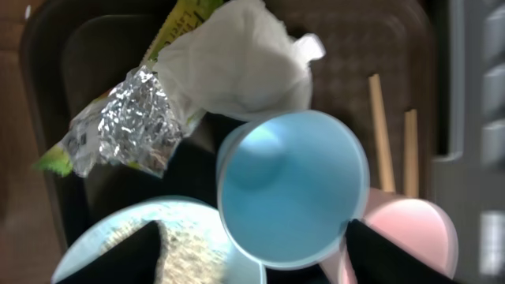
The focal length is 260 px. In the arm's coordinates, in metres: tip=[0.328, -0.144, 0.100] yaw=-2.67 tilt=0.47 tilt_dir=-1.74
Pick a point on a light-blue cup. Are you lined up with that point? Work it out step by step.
Light-blue cup: at (293, 181)
Going straight down, the gripper lands at: (234, 207)
Gap right in the image ≈ 0.046 m
Gap up in the image ≈ 0.002 m
Image right, in the arm's axes = (cos(yaw), sin(yaw)) = (cos(-2.67), sin(-2.67)) = (-0.891, -0.454)
Image up, in the arm's axes = (-sin(yaw), cos(yaw)) = (0.454, -0.891)
Move = gap right × image right + gap up × image up = 0.046 × (-0.891, -0.454) + 0.002 × (0.454, -0.891) = (-0.040, -0.023) m
Goal = tip + move = (0.328, -0.144) + (-0.040, -0.023) = (0.288, -0.167) m
Length of the move = √((-0.040)² + (-0.023)²) = 0.046 m
Lined up (within 0.02 m)? 0.046 ≥ 0.02, so no
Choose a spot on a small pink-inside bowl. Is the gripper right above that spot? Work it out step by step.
Small pink-inside bowl: at (411, 221)
Going straight down, the gripper lands at: (234, 207)
Gap right in the image ≈ 0.107 m
Gap up in the image ≈ -0.017 m
Image right, in the arm's axes = (cos(yaw), sin(yaw)) = (cos(-2.67), sin(-2.67)) = (-0.891, -0.454)
Image up, in the arm's axes = (-sin(yaw), cos(yaw)) = (0.454, -0.891)
Move = gap right × image right + gap up × image up = 0.107 × (-0.891, -0.454) + (-0.017) × (0.454, -0.891) = (-0.103, -0.033) m
Goal = tip + move = (0.328, -0.144) + (-0.103, -0.033) = (0.225, -0.177) m
Length of the move = √((-0.103)² + (-0.033)²) = 0.108 m
Lined up (within 0.02 m)? 0.108 ≥ 0.02, so no
